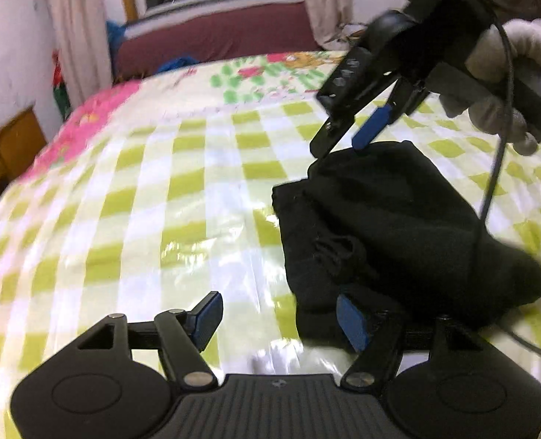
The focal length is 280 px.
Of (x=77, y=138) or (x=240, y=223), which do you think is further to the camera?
(x=77, y=138)

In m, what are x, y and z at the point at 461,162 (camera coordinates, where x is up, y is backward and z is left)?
(0.106, -0.397, -0.337)

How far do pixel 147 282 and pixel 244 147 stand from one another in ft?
0.93

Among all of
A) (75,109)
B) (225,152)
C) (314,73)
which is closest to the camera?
(225,152)

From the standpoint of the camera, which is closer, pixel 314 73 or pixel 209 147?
pixel 209 147

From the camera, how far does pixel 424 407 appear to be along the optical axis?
41mm

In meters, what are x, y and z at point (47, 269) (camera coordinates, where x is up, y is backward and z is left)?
(-0.068, -0.303, 0.331)

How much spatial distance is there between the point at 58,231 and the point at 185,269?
271mm

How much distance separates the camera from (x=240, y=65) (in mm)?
972

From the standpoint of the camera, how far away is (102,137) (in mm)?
612

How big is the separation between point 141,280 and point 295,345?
185 mm

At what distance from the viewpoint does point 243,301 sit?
250 mm

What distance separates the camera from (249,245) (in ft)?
0.98

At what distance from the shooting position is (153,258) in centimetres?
29.9

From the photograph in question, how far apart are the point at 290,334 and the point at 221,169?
27.4cm

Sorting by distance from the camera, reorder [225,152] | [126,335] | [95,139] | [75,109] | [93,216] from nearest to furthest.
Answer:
1. [126,335]
2. [93,216]
3. [225,152]
4. [95,139]
5. [75,109]

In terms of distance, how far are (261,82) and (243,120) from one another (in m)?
0.29

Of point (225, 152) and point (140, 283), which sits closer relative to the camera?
point (140, 283)

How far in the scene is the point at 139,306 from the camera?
26.0 centimetres

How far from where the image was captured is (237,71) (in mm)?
922

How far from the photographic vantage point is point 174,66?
153.8cm

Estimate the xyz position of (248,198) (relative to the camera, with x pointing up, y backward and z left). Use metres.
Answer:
(0.027, -0.354, 0.028)

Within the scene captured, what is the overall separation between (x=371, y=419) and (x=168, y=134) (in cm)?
57.3
